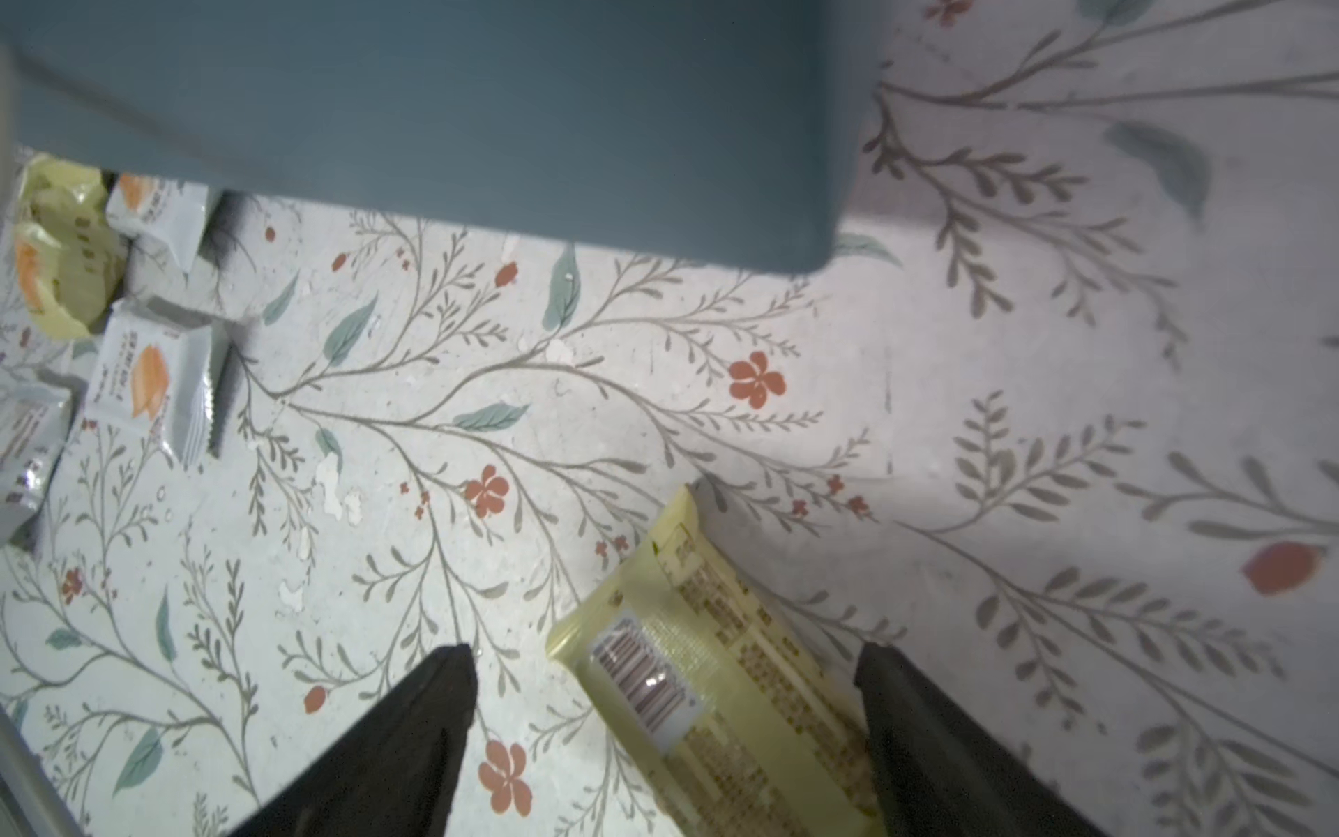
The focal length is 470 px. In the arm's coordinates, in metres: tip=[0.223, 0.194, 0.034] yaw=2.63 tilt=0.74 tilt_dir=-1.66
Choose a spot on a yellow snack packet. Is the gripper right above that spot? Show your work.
Yellow snack packet: pixel (727, 713)
Going straight down, the gripper lands at: (677, 667)
Offset right in the picture ≈ 0.011 m
Offset up in the picture ≈ -0.007 m
Picture right, in the arm's axes = (cos(yaw), sin(yaw)) = (cos(2.63), sin(2.63)) = (-0.872, 0.490)
Picture up, in the arm's axes = (-sin(yaw), cos(yaw)) = (-0.490, -0.872)
Move = offset right × picture right + offset up × picture up = 0.011 × (-0.872, 0.490) + (-0.007) × (-0.490, -0.872) = (-0.006, 0.011) m
Target = tip + move = (0.223, 0.194) + (-0.006, 0.011) = (0.217, 0.205) m
Length of the move = √((-0.006)² + 0.011²) = 0.013 m
Lined up (within 0.02 m)? 0.013 < 0.02, so yes
